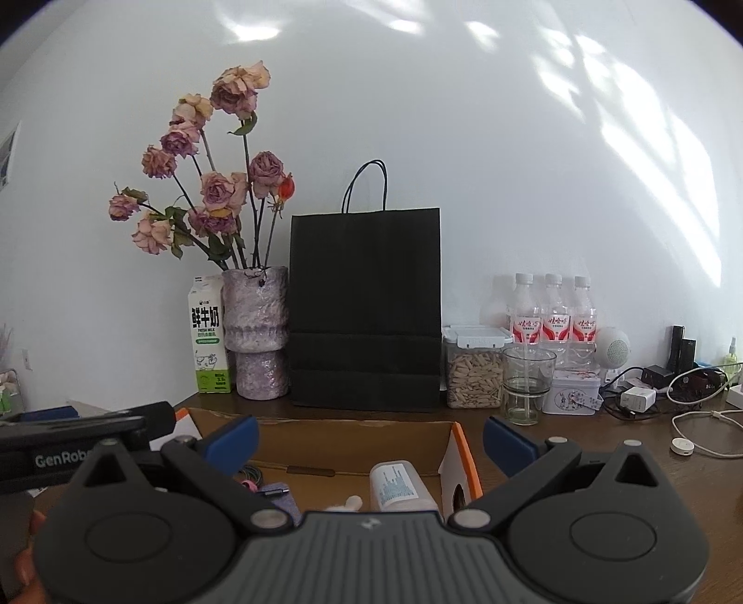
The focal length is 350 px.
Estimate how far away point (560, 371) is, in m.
0.522
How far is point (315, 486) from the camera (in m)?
0.352
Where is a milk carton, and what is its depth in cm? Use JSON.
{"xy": [205, 296], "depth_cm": 60.6}
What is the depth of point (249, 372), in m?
0.604
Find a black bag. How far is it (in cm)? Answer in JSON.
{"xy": [365, 275], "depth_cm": 54.3}
